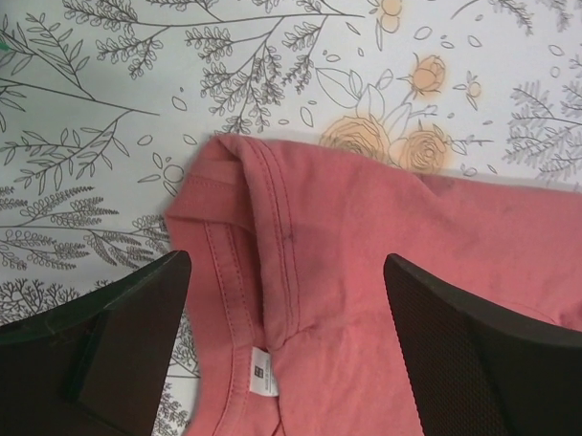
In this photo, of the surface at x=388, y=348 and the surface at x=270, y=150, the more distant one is the surface at x=388, y=348.
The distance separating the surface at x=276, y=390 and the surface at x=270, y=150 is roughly 12.5 cm.
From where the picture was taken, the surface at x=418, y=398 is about 11.3 cm away.
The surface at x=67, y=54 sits 13.8 cm from the camera.
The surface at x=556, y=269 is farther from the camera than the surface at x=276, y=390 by 4.7 cm.
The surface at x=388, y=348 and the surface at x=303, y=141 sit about 13.2 cm from each other.
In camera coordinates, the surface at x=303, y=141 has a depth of 17.5 cm.
